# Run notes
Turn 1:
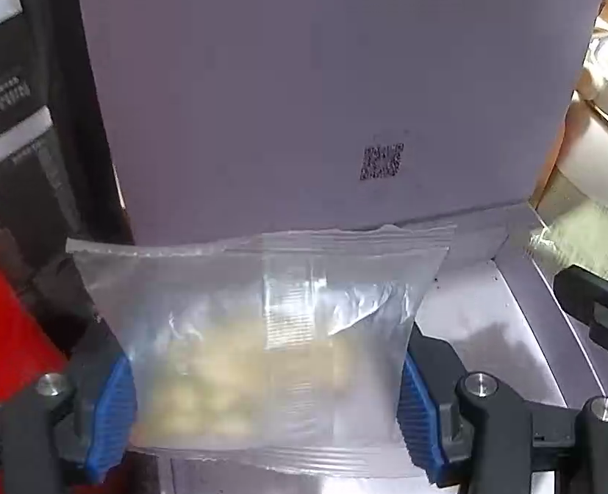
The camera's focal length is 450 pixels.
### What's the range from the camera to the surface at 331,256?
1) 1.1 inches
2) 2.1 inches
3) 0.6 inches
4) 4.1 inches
4)

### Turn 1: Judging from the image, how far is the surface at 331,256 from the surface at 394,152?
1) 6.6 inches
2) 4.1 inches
2)

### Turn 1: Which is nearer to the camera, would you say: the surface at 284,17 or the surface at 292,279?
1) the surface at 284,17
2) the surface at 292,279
2)

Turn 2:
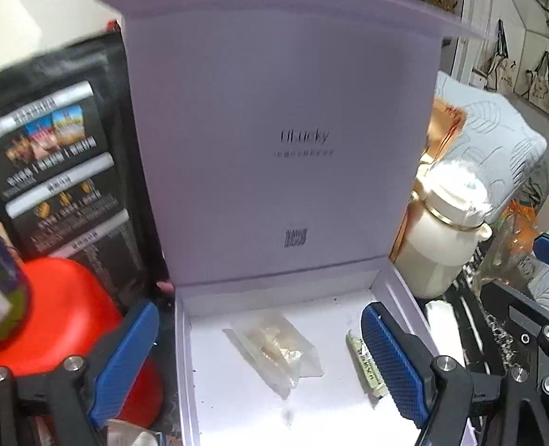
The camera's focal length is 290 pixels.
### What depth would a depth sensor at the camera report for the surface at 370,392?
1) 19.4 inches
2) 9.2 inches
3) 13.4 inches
2)

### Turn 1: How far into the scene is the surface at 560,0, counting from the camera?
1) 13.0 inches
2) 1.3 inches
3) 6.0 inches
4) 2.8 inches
3)

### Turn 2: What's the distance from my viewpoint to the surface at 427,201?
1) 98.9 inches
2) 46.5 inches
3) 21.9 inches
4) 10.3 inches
4)

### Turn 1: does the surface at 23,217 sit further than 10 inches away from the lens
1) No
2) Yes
1)

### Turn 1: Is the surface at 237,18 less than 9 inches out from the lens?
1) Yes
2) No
1)

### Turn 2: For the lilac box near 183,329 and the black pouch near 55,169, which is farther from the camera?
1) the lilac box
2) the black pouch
1)

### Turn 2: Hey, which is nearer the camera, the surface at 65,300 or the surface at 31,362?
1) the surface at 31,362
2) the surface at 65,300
1)

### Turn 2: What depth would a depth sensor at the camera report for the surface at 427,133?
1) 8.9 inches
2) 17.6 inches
1)

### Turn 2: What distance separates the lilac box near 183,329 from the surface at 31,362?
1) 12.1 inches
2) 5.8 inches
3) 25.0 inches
2)

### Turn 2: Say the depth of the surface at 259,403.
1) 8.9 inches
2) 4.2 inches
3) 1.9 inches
1)

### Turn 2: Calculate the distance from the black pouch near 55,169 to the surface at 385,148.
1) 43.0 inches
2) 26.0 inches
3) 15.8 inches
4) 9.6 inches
4)

